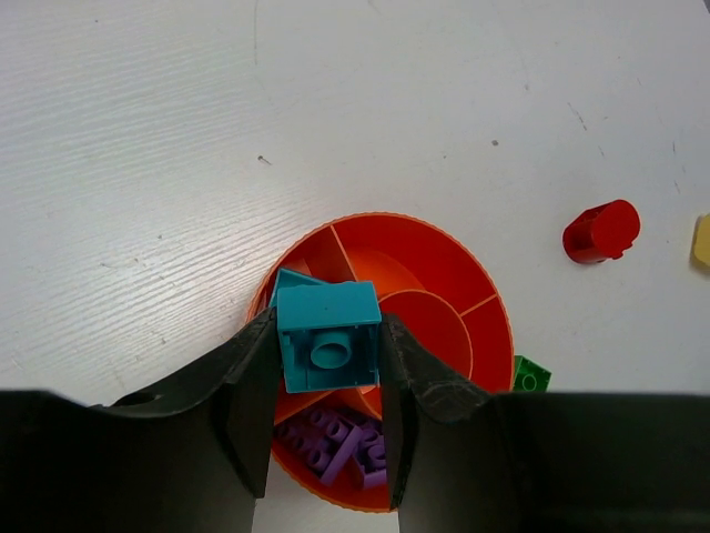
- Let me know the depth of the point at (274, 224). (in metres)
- Somewhere near 0.308 metres.
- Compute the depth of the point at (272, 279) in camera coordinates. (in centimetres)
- It's roughly 21.4 centimetres from the lens.
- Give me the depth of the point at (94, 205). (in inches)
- The point at (94, 205) sits about 10.7 inches away.
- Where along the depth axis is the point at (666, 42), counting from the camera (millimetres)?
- 484 millimetres, roughly.
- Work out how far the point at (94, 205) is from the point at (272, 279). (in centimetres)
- About 14.2 centimetres.
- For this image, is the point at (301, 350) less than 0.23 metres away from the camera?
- Yes
